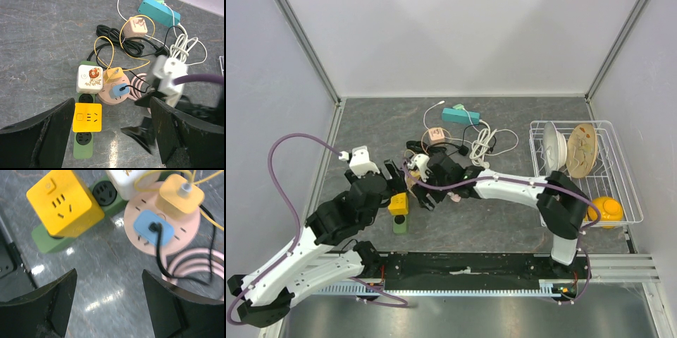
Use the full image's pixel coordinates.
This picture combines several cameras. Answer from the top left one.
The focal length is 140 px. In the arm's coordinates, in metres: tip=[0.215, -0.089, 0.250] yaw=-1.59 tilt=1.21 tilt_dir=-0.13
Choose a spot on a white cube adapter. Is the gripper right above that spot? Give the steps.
White cube adapter: pixel (89, 78)
Where the gripper would land: (93, 114)
Offset right in the image ≈ -0.012 m
Offset up in the image ≈ 0.079 m
Image right, in the arm's axes = (cos(yaw), sin(yaw)) = (cos(-1.59), sin(-1.59)) = (-0.019, -1.000)
Image up, in the arm's axes = (-sin(yaw), cos(yaw)) = (1.000, -0.019)
Move = offset right * image right + offset up * image up = -0.012 * (-0.019, -1.000) + 0.079 * (1.000, -0.019) = (0.079, 0.010) m
Target = tip + move = (0.215, -0.089) + (0.079, 0.010) = (0.294, -0.079) m
Length of the move = sqrt(0.079^2 + 0.010^2) = 0.080 m
Lined up (within 0.02 m)? 0.080 >= 0.02, so no
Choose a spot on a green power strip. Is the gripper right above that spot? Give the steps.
Green power strip: pixel (83, 148)
Where the gripper would land: (93, 114)
Offset right in the image ≈ -0.012 m
Offset up in the image ≈ -0.074 m
Image right, in the arm's axes = (cos(yaw), sin(yaw)) = (cos(-1.59), sin(-1.59)) = (-0.019, -1.000)
Image up, in the arm's axes = (-sin(yaw), cos(yaw)) = (1.000, -0.019)
Move = offset right * image right + offset up * image up = -0.012 * (-0.019, -1.000) + (-0.074) * (1.000, -0.019) = (-0.074, 0.013) m
Target = tip + move = (0.215, -0.089) + (-0.074, 0.013) = (0.141, -0.076) m
Length of the move = sqrt((-0.074)^2 + 0.013^2) = 0.075 m
Lined up (within 0.02 m)? 0.075 >= 0.02, so no
